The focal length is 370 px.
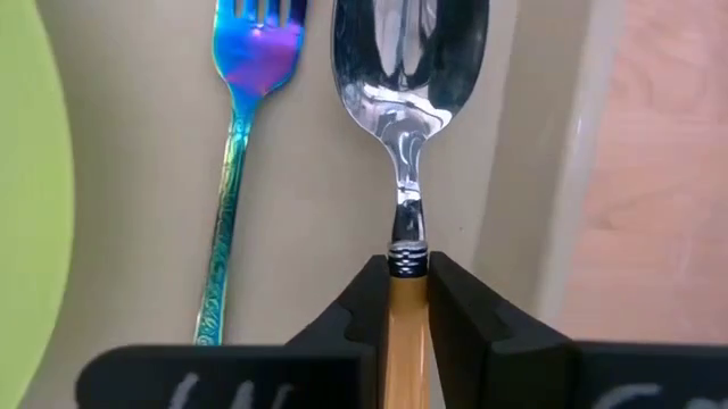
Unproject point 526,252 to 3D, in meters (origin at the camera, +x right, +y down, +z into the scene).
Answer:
(0.057, 0.017, 0.132)

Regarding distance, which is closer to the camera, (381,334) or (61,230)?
(381,334)

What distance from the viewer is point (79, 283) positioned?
0.109 m

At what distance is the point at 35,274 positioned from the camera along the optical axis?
0.092m

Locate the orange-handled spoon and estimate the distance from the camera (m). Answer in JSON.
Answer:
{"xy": [411, 68], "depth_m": 0.102}

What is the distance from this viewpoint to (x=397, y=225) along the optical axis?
0.342ft

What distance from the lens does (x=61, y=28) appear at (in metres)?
0.099

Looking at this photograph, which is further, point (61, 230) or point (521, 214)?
point (521, 214)

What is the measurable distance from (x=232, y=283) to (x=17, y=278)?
0.053 meters

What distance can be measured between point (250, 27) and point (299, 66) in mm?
17

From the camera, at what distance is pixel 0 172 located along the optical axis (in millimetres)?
91

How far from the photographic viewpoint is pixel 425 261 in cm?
10.2

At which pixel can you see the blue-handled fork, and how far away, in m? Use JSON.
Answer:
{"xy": [233, 194], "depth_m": 0.111}

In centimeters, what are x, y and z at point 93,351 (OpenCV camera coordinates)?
(-8.4, 4.5, 11.3)

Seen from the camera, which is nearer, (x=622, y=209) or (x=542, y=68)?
(x=542, y=68)

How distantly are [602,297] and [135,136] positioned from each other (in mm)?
180

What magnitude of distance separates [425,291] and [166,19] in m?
0.104

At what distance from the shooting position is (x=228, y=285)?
11.8 centimetres

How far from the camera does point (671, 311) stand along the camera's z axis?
0.161 metres
